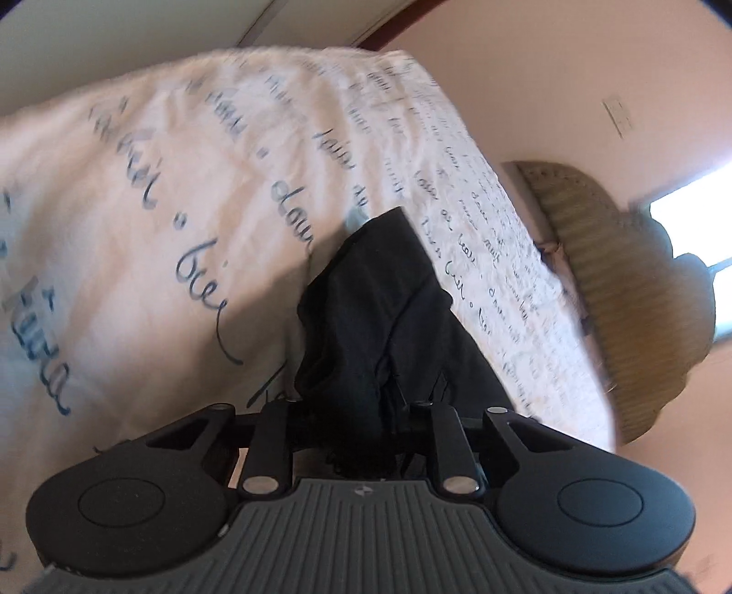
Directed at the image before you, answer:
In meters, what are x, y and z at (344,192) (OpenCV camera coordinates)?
(-0.011, -0.070, 0.198)

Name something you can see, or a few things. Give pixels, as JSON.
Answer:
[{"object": "black cloth pants", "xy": [384, 302]}]

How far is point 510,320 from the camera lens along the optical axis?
38.3cm

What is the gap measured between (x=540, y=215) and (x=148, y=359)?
4.963 feet

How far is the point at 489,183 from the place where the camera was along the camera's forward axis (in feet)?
1.715

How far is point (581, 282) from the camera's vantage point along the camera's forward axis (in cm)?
134.4

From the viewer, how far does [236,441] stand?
9.0 centimetres

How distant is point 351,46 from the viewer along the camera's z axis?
105.3 centimetres

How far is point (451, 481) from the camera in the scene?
62 millimetres

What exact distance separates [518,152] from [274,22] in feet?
3.396

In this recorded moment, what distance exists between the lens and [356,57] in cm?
33.0

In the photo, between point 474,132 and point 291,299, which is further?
point 474,132

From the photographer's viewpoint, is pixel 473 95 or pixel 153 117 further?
pixel 473 95

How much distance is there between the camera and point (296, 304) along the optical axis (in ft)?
0.499

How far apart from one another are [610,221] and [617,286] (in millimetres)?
330

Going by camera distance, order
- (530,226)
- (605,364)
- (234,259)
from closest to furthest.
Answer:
(234,259) → (530,226) → (605,364)

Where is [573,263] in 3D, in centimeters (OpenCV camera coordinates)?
(94.3, -20.1, 130.9)

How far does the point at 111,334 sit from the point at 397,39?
1.484 meters
